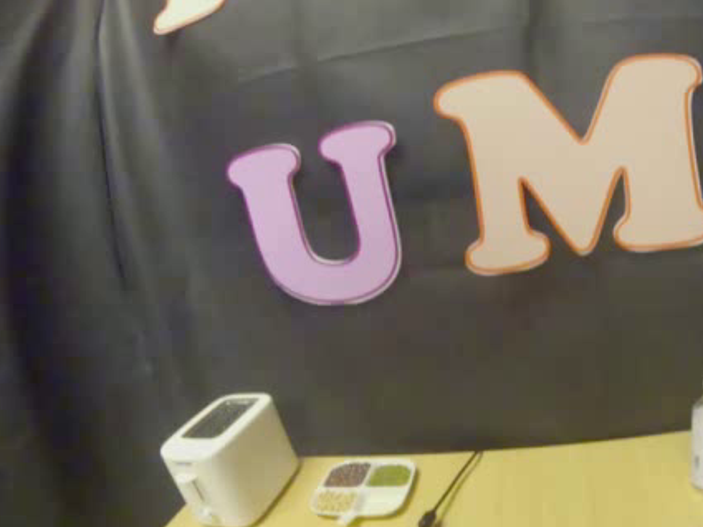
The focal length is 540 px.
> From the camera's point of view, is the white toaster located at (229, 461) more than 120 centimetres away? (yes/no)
No
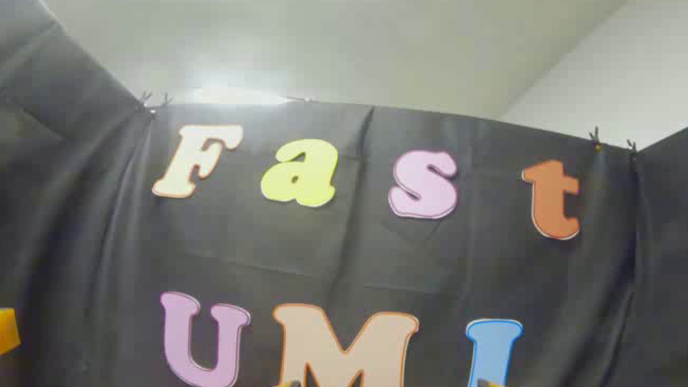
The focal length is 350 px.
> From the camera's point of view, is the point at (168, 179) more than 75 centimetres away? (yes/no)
Yes
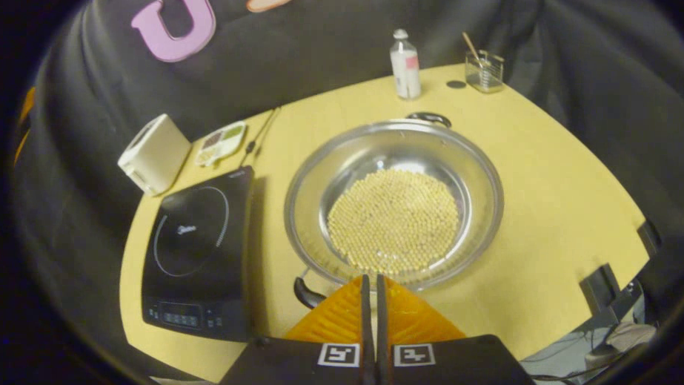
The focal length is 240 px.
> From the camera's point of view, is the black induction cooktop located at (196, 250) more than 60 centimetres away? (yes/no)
No
